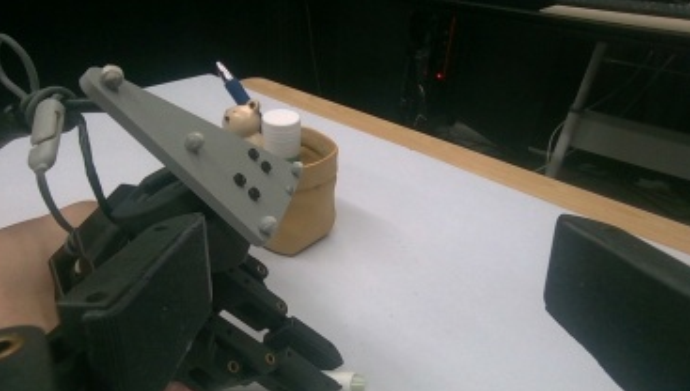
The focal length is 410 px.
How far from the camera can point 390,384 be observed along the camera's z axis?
22.5 cm

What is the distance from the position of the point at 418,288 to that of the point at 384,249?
4.8 centimetres

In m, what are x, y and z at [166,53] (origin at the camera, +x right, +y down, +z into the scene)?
(-0.528, -0.419, 1.198)

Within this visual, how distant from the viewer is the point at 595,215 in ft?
1.38

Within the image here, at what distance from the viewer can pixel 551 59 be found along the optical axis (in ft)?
5.16

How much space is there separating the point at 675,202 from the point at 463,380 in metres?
1.99

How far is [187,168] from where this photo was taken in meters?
0.12

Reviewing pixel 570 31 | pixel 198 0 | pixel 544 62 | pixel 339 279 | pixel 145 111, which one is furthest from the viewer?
pixel 544 62

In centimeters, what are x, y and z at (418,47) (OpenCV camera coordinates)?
(34.2, -69.4, 195.0)

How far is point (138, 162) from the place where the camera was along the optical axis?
0.42 m

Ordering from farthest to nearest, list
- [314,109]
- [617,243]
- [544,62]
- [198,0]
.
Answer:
1. [544,62]
2. [198,0]
3. [314,109]
4. [617,243]

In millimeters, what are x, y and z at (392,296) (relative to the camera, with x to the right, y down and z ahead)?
(32, 70, 284)

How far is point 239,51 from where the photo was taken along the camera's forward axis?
55.84 inches

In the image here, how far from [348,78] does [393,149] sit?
46.43 inches

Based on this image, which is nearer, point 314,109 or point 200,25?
point 314,109

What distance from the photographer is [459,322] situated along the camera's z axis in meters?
0.27

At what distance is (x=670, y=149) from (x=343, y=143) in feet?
4.75

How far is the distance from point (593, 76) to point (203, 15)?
4.247 ft

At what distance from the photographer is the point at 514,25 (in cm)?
104.3

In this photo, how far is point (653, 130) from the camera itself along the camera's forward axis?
56.99 inches

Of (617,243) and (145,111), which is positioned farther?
(145,111)

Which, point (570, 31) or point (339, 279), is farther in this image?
point (570, 31)

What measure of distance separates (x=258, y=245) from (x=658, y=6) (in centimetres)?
151.1
